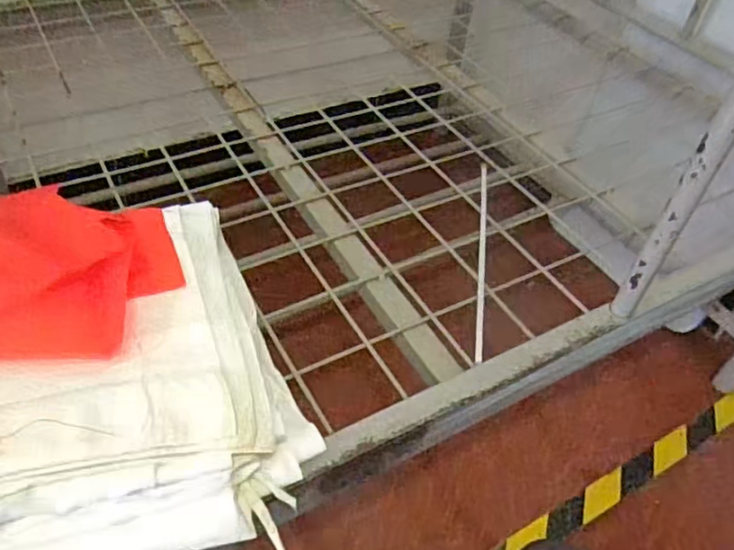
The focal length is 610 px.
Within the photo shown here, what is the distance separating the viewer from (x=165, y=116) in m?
0.758

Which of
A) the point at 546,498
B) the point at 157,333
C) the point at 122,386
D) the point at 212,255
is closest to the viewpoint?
the point at 122,386

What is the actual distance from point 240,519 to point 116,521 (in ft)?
0.234

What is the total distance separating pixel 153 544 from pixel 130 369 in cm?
10.8

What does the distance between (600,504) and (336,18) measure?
84.6 centimetres

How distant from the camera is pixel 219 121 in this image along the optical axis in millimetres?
754

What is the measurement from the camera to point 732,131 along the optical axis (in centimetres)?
40.2

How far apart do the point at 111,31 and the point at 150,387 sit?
0.689 m

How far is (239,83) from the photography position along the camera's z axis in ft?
2.628

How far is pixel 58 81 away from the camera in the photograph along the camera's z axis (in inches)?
30.63

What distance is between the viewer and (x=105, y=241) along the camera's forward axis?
0.457 m

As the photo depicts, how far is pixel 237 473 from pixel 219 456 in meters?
0.019

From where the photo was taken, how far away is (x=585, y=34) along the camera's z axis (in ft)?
3.507

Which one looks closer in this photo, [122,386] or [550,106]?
[122,386]

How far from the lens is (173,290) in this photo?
45.5cm

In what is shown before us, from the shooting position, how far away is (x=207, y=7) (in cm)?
96.8

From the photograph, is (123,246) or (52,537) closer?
(52,537)

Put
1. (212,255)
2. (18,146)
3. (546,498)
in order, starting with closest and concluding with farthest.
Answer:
(212,255)
(18,146)
(546,498)

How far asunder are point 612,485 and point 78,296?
2.695 feet

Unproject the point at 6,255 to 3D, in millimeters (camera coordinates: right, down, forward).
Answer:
(-256, -14, 435)

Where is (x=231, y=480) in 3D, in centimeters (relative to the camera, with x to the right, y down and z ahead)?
(-8.3, 12.6, 37.4)

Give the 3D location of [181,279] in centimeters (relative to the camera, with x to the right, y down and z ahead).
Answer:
(-14.1, 0.4, 46.5)

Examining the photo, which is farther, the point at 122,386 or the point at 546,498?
the point at 546,498
